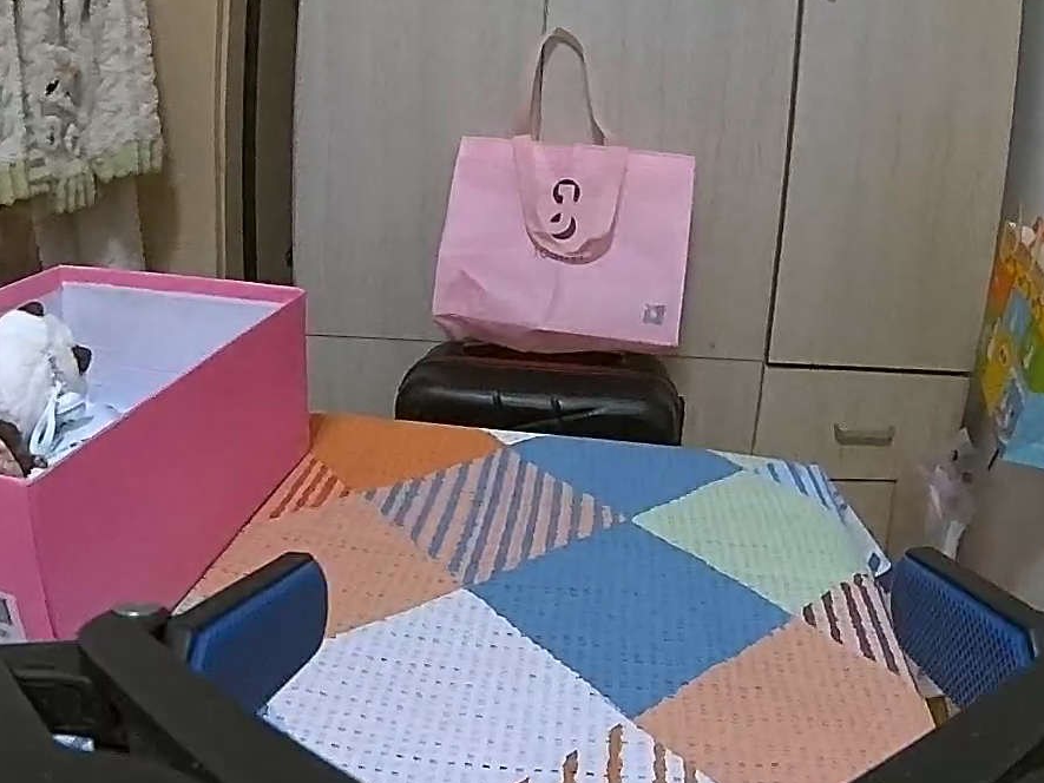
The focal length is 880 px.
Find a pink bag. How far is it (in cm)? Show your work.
Location: (564, 243)
Edge pixels: (453, 179), (691, 206)
Apparent span = sqrt((691 - 453)^2 + (206 - 179)^2) = 240 px
Real span: about 30.7 cm
Depth = focal length * real span / apparent span = 880 * 30.7 / 240 = 112.6 cm
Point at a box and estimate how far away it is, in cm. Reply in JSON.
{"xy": [243, 339], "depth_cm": 42.9}
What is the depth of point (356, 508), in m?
0.488
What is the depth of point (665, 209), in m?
1.096
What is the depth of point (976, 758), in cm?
6.2
